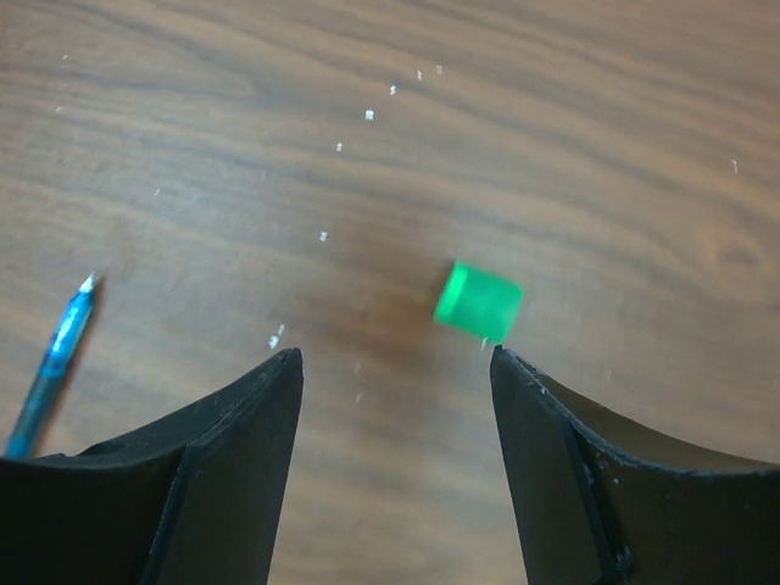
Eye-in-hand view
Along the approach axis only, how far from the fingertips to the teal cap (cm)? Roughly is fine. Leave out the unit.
4

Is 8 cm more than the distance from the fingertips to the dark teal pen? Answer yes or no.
No

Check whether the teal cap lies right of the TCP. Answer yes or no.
Yes

